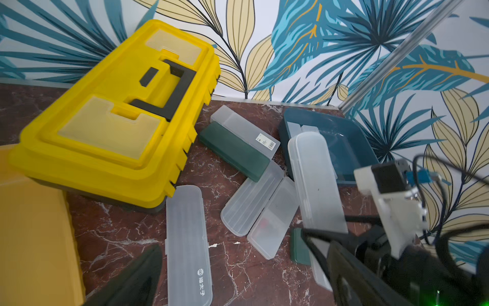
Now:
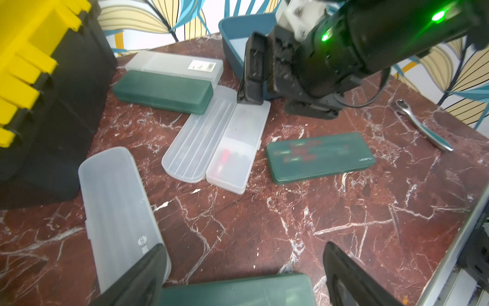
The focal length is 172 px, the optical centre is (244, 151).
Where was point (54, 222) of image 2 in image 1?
[140, 229]
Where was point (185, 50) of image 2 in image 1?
[252, 113]
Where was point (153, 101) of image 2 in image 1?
[225, 156]
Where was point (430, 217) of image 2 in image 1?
out of view
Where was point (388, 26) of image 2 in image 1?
moved
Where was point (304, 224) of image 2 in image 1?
[303, 302]
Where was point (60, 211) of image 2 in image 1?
[146, 221]
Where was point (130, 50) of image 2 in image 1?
hidden
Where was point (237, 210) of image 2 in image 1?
[261, 271]
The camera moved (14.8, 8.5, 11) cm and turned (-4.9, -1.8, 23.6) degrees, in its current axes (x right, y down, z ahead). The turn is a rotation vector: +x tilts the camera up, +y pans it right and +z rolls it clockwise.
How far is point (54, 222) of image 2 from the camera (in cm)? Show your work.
In image 1: (140, 229)
Lens distortion: small, but non-square pixels can throw off triangulation
Depth by eye ≈ 24.6 cm
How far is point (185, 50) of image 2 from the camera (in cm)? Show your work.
In image 1: (252, 113)
Lens distortion: small, but non-square pixels can throw off triangulation
Depth by eye ≈ 48.1 cm
